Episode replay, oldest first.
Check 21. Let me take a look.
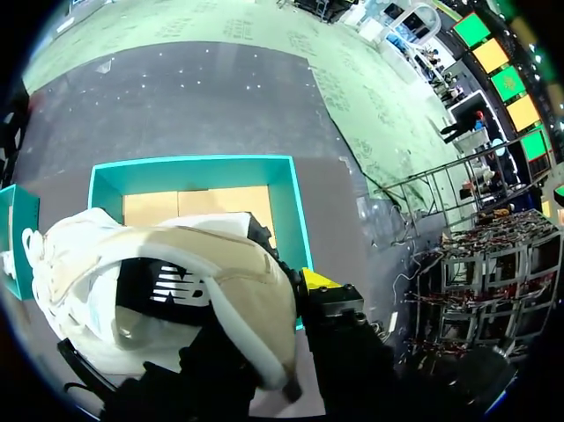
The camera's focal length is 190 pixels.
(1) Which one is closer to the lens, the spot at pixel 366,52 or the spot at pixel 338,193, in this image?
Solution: the spot at pixel 338,193
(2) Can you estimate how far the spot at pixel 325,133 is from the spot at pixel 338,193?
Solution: 1.30 m
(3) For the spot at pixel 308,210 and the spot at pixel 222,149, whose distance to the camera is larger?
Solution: the spot at pixel 222,149
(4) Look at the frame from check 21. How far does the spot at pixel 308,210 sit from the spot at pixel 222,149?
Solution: 0.96 m
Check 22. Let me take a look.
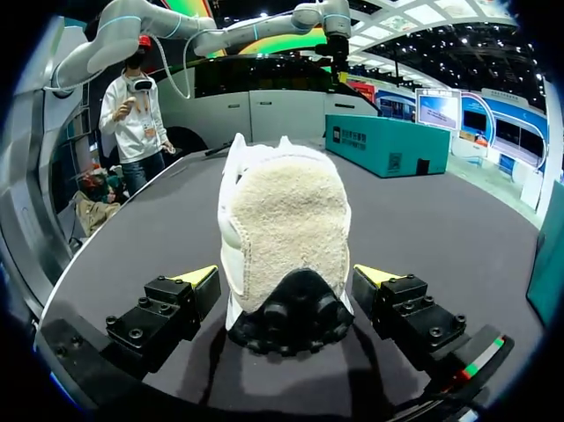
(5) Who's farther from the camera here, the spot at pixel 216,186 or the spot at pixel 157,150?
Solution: the spot at pixel 157,150
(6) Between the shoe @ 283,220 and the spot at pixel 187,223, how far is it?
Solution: 0.24 m
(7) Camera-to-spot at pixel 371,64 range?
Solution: 4.29 m
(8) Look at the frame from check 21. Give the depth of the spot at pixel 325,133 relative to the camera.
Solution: 1.65 m
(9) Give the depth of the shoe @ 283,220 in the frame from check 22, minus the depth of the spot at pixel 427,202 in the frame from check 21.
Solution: -2.12 m
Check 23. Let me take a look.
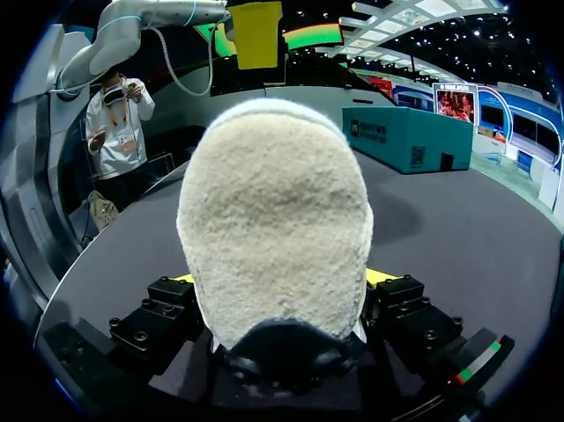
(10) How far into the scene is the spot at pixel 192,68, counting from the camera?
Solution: 1.92 m
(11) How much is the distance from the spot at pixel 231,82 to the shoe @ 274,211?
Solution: 2.73 m
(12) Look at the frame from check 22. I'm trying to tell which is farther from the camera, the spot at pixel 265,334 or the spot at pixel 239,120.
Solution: the spot at pixel 239,120
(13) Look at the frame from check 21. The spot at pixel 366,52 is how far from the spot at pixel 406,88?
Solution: 1.34 m
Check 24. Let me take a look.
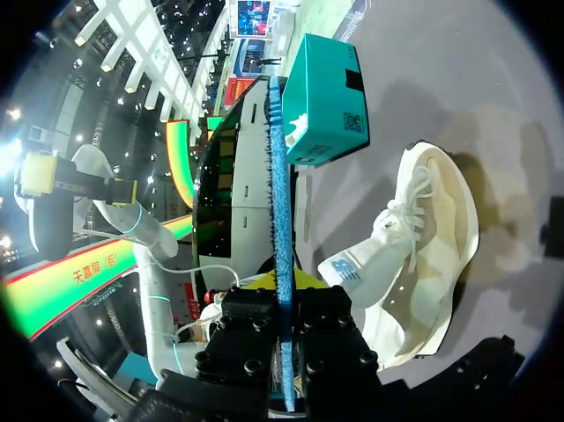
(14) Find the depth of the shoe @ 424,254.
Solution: 0.14 m
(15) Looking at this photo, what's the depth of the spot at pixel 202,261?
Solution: 2.55 m
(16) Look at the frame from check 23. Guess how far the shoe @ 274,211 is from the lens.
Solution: 0.05 m
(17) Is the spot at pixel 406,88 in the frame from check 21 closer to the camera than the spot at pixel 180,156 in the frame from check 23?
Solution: no
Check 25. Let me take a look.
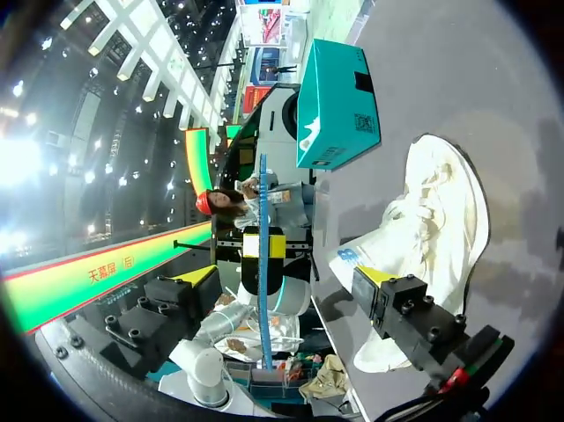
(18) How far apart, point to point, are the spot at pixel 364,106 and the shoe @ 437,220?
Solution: 0.31 m
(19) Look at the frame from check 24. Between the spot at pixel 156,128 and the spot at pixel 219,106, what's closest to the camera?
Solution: the spot at pixel 156,128
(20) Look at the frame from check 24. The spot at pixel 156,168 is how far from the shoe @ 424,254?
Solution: 7.25 m
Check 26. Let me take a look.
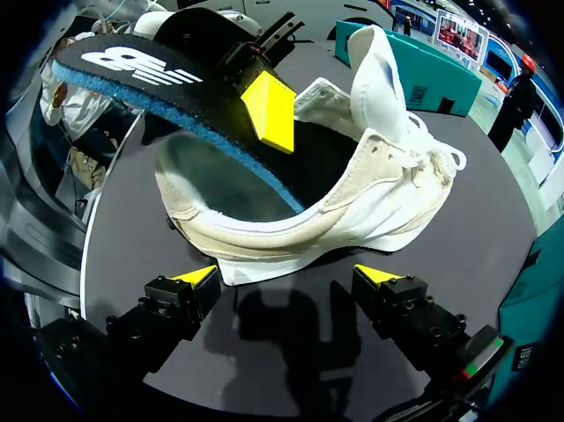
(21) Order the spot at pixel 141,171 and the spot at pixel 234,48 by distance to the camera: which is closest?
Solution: the spot at pixel 234,48
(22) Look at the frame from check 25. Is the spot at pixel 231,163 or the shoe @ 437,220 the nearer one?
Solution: the shoe @ 437,220
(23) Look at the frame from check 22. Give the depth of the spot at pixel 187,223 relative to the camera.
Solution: 0.25 m
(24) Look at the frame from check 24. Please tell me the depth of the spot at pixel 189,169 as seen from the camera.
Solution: 5.83 m
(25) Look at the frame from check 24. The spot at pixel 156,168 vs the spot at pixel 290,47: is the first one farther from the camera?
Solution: yes
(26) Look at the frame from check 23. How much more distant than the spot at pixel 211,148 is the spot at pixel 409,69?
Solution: 3.39 m
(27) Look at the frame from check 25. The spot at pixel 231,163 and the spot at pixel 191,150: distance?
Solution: 4.60 m
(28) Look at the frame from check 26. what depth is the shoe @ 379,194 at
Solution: 0.10 m
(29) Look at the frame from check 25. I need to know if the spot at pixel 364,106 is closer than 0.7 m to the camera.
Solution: yes
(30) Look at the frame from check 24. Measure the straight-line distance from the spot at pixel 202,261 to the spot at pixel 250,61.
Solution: 7.32 m
